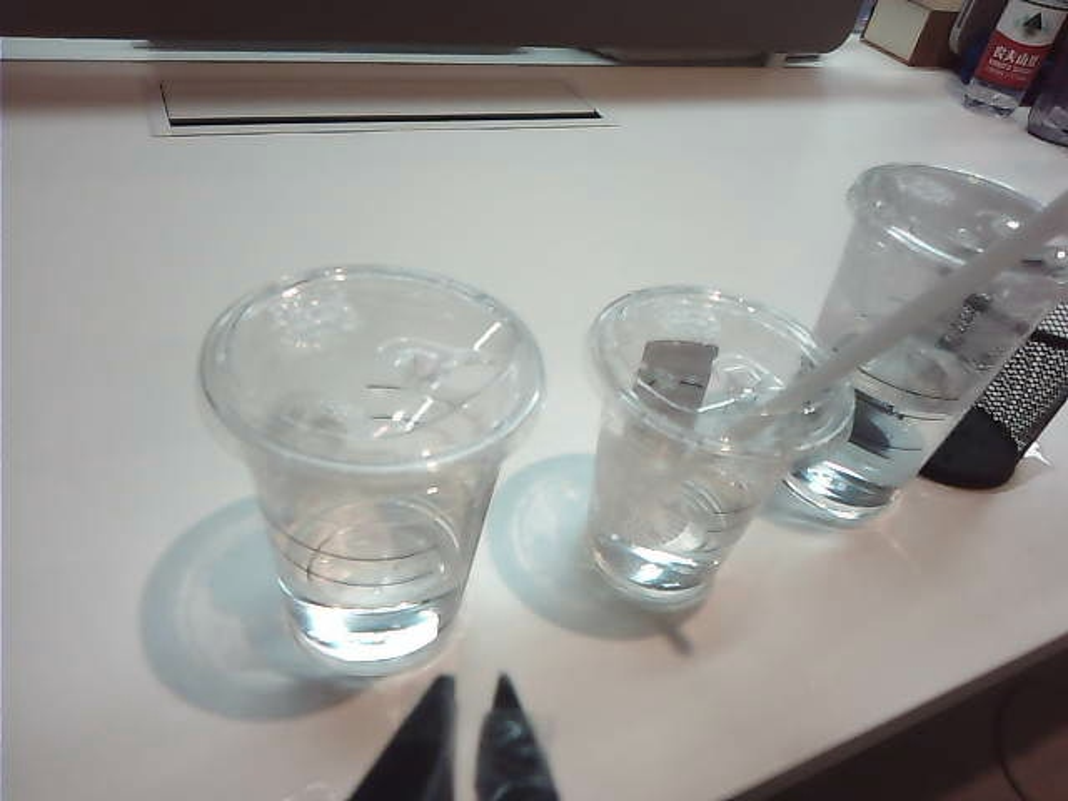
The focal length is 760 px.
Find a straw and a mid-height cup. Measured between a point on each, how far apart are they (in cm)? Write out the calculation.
Straw: pixel (910, 319), depth ≈ 22.3 cm
Mid-height cup: pixel (371, 459), depth ≈ 19.2 cm
Gap in the image plane ≈ 15.6 cm
Depth gap = 22.3 - 19.2 = 3.1 cm
Distance = √(gap in the image plane² + depth gap²) = √(15.6² + 3.1²) = 15.9 cm
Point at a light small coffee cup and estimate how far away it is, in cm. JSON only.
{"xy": [710, 441], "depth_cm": 23.8}
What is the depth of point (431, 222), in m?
0.527
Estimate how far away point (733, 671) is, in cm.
29.9
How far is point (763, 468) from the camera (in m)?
0.246
